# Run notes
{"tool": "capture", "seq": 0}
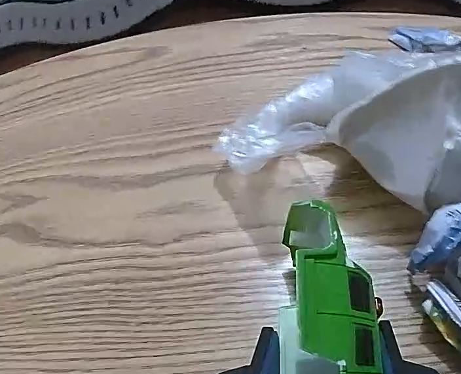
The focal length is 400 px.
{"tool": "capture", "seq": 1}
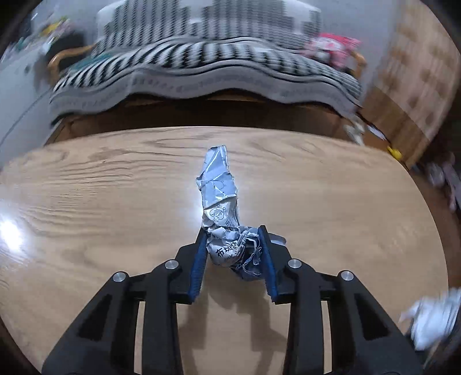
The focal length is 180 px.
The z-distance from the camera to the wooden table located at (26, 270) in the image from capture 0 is 172 millimetres.
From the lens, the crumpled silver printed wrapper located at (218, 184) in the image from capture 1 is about 132 millimetres away.
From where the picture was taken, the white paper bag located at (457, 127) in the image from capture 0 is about 123 millimetres away.
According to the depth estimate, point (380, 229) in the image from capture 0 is 158 millimetres from the camera.
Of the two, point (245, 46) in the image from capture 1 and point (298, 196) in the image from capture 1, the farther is point (245, 46) in the image from capture 1.
